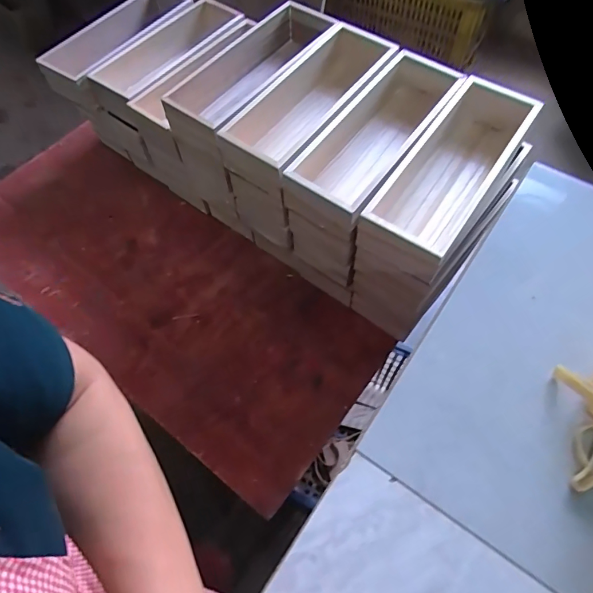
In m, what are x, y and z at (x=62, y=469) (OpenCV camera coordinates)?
(-0.150, 0.110, 0.273)

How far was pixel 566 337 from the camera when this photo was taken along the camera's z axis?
0.410 m

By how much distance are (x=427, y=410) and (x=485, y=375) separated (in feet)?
0.220

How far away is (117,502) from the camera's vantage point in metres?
0.278

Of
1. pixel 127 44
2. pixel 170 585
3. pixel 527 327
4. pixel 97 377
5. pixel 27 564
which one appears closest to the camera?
pixel 27 564

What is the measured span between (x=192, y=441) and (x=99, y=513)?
33.9cm

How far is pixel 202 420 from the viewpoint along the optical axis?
0.624 m

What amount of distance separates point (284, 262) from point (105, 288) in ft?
1.015

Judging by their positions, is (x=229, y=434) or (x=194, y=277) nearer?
(x=229, y=434)

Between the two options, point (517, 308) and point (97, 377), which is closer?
point (97, 377)

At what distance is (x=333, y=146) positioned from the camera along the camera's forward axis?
569 mm

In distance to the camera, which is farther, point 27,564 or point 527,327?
point 527,327

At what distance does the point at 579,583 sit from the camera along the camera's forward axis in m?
0.321

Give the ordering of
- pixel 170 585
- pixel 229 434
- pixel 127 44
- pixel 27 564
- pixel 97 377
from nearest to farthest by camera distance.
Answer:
pixel 27 564 < pixel 170 585 < pixel 97 377 < pixel 229 434 < pixel 127 44

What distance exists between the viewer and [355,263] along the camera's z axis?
0.570 m

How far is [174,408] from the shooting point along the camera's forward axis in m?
0.633

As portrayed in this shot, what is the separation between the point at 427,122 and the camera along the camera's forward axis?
540mm

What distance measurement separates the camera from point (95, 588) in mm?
390

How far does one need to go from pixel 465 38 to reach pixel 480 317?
136.2 cm

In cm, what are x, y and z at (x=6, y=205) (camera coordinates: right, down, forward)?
(-57.8, -18.1, 85.5)

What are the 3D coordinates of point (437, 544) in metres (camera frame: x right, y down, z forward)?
(0.110, 0.194, 0.335)

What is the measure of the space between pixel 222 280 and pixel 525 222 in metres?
0.462

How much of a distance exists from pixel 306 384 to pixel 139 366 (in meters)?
0.260
